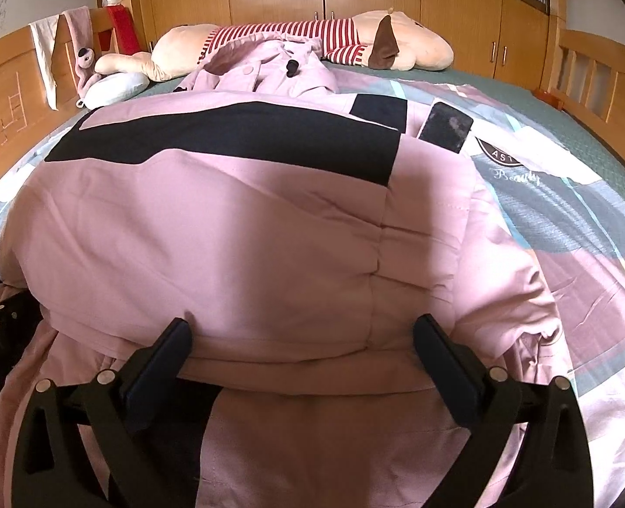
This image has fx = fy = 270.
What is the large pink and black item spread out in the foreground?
A garment, apparently a jacket
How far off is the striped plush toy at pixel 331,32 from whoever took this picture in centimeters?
about 61.0 cm
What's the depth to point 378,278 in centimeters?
about 11.3 cm
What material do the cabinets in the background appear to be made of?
The cabinets appear to be made of wood.
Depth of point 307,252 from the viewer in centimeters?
about 11.0 cm
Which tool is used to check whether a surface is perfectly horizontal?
A spirit level
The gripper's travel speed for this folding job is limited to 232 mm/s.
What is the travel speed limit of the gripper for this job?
The travel speed limit is 232 mm/s.
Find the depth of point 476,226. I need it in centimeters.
about 12.1 cm
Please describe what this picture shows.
The picture shows a pink and black garment laid out on a bed between two dark gripper fingers, with a long plush toy and wooden cabinets in the background.
